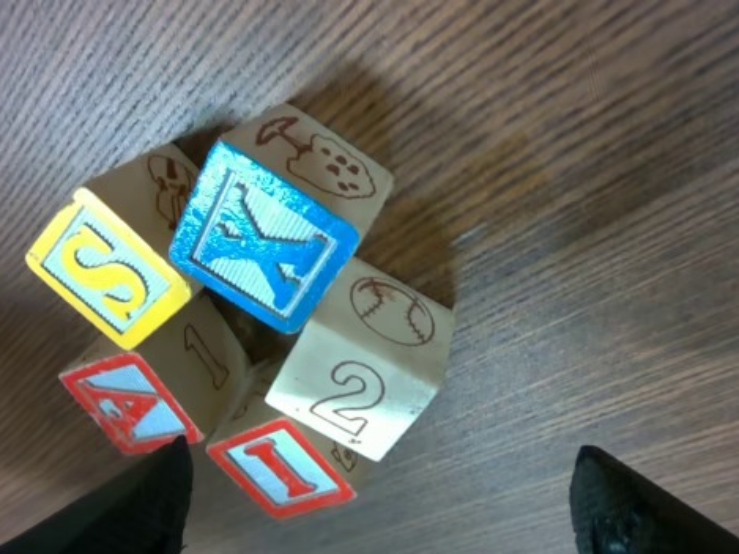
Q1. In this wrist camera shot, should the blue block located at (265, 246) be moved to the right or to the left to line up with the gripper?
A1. right

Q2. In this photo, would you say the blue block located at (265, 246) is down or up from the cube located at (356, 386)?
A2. up

